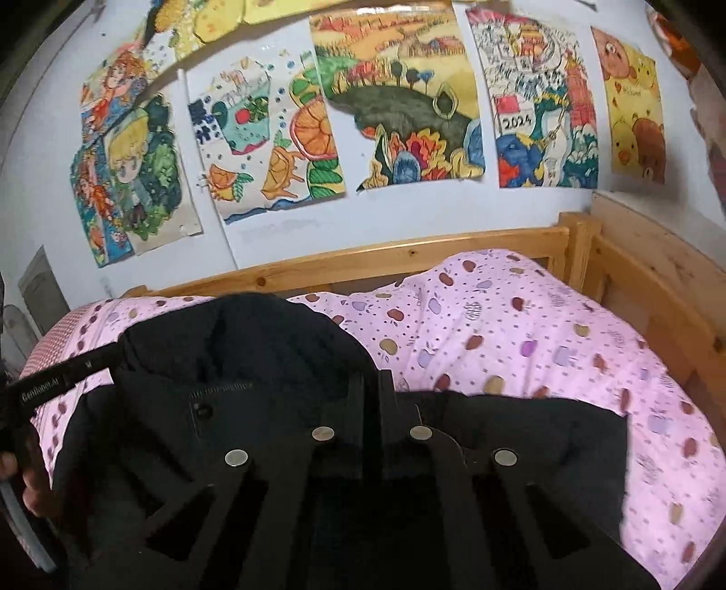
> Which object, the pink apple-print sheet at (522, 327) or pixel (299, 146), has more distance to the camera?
pixel (299, 146)
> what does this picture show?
it shows dark clothing lying on a bed with a pink patterned sheet, with colourful drawings on the wall behind it and a black gripper in front.
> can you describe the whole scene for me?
a bed with a wooden frame and a pink patterned sheet has dark fabric spread across it. the white wall behind is covered in bright, colourful drawings. a black gripper reaches in from the bottom, and a hand holding a black device is at the left edge.
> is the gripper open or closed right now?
it looks closed, with its fingers together.
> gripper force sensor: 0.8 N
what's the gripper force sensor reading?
0.8 N
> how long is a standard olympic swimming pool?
it's 50 metres long.
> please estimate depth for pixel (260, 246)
52.8 cm
